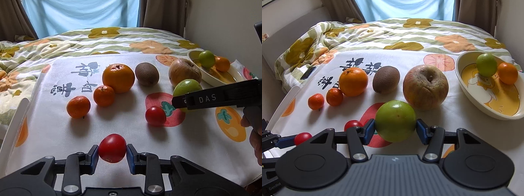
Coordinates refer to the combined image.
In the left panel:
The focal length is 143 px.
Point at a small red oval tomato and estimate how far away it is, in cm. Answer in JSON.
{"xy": [112, 147], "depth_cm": 13.4}
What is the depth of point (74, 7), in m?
1.142
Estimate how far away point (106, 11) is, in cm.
124.1
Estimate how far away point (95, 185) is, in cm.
15.8
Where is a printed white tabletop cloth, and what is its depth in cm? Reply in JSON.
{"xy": [54, 132], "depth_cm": 20.6}
